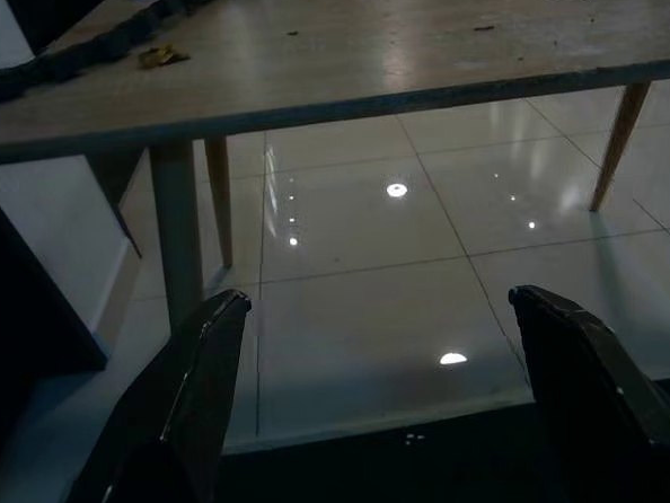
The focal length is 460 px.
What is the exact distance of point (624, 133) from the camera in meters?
1.016

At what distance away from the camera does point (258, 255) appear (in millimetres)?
1221

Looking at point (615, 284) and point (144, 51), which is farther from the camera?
point (615, 284)

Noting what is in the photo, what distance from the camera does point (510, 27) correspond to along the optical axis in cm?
47.8

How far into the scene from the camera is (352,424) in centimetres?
86.1

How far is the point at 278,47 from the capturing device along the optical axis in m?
0.495

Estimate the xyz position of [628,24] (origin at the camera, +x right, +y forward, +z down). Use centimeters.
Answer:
(30.1, 45.7, -23.4)

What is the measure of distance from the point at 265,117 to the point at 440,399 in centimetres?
70.0

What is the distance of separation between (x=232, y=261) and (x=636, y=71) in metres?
1.002

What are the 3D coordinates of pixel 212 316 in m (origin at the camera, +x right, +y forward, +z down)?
(-0.024, 0.091, 0.013)

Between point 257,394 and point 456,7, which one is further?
point 257,394

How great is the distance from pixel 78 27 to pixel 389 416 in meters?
0.786

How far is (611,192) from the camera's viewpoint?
1327mm

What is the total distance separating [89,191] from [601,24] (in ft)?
3.243

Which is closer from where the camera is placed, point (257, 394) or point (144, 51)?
point (144, 51)

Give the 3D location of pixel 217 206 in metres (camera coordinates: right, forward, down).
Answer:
(-0.261, 1.026, -0.098)

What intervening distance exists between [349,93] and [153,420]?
347 mm

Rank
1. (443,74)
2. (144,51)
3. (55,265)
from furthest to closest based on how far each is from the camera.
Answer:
1. (55,265)
2. (144,51)
3. (443,74)

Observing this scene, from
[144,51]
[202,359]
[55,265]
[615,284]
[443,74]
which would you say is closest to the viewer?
[202,359]

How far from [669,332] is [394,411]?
2.054ft

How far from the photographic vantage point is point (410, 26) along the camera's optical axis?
0.513 meters

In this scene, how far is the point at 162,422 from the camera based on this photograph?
6.7cm

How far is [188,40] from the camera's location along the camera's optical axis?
54.3cm
